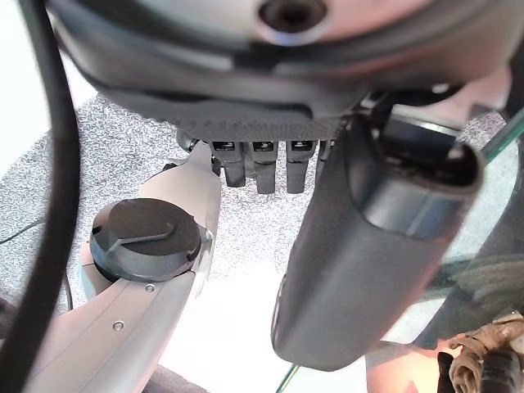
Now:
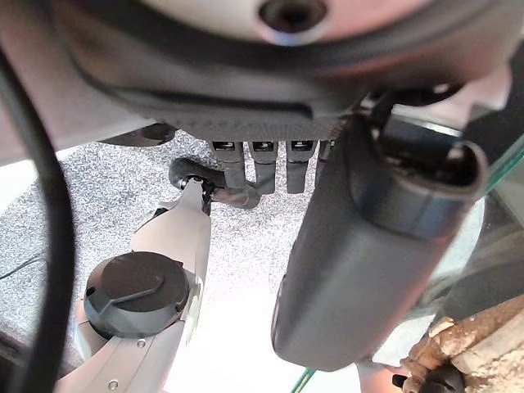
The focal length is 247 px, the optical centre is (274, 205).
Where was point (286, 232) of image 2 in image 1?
[295, 207]
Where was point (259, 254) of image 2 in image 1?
[266, 228]
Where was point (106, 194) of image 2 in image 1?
[111, 156]
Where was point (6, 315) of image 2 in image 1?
[8, 282]
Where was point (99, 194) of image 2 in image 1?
[104, 156]
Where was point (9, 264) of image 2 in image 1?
[11, 227]
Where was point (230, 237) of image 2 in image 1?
[237, 208]
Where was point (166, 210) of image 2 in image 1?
[175, 165]
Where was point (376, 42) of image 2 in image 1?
on the gripper
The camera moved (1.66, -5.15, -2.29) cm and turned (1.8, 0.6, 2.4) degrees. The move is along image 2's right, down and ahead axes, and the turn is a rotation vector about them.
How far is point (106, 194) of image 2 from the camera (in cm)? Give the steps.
In image 1: (111, 156)
Lens distortion: small
Corrected for the turn = (111, 156) rotated by (-1.8, -0.6, -2.4) degrees = (106, 171)
Shift in y = 171 − 194 = -23 px
Pixels from centre = 171 − 205 = -34 px
Depth = (focal length × move down − pixels from centre × move ahead) ÷ shift = (247 × (-5.15) − (-34) × (-2.29)) ÷ (-23) = (-1272.05 − 77.86) ÷ (-23) = -1349.91 ÷ (-23) = 58.7 cm
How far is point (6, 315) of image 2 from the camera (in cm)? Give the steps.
In image 1: (8, 282)
Lens distortion: too large to triangulate
Estimated depth ≈ 76.7 cm
